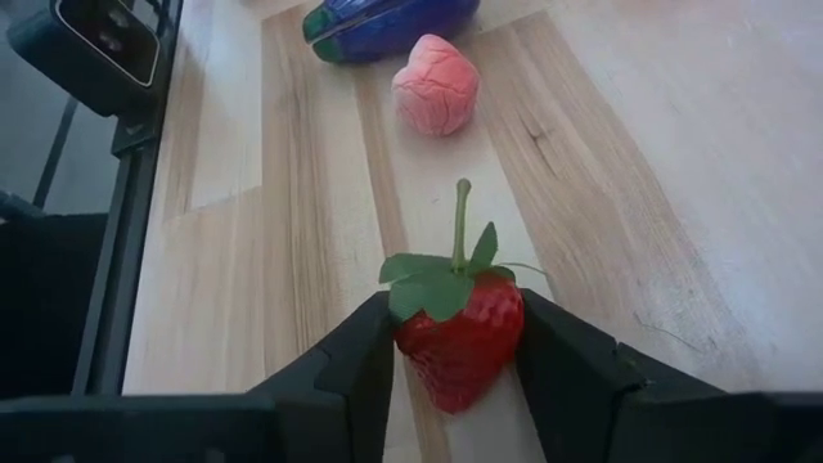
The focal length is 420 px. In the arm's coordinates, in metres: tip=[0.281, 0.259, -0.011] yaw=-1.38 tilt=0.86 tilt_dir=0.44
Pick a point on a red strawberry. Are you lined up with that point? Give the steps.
Red strawberry: pixel (459, 331)
Where the gripper would land if lowered vertically: (453, 304)
Offset right in the image: about 0.003 m
Offset up in the image: about -0.011 m
Image right, in the arm's axes = (cos(yaw), sin(yaw)) = (cos(-1.38), sin(-1.38)) = (0.190, -0.982)
Image up, in the arm's axes = (-sin(yaw), cos(yaw)) = (0.982, 0.190)
Move = offset right * image right + offset up * image up = 0.003 * (0.190, -0.982) + (-0.011) * (0.982, 0.190) = (-0.010, -0.005) m
Target = tip + move = (0.281, 0.259) + (-0.010, -0.005) = (0.271, 0.254) m
Distance to move = sqrt((-0.010)^2 + (-0.005)^2) = 0.011 m
Lined up (within 0.02 m)? 0.011 < 0.02, so yes
